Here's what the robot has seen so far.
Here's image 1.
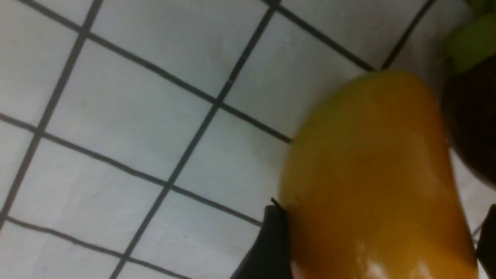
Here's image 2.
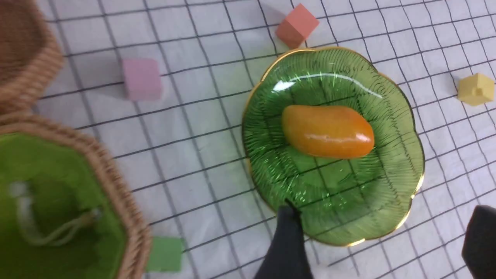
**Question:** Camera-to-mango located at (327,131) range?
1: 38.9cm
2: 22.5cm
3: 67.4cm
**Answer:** 1

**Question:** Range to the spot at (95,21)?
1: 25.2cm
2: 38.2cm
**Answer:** 2

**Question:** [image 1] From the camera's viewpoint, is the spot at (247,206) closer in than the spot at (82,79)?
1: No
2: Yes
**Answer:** 1

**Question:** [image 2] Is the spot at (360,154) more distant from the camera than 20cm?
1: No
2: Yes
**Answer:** 2

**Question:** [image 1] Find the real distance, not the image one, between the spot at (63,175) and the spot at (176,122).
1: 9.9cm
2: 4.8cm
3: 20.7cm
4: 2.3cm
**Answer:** 2

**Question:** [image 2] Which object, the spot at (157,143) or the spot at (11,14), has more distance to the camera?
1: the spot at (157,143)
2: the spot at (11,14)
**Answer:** 1

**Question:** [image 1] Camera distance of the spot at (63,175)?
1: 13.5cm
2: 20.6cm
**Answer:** 1

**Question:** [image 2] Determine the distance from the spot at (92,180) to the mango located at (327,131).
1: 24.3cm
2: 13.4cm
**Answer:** 1

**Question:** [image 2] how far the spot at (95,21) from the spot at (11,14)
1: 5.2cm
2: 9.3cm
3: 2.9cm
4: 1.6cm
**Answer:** 2

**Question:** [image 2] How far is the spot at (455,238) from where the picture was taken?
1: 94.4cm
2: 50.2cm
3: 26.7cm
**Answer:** 2

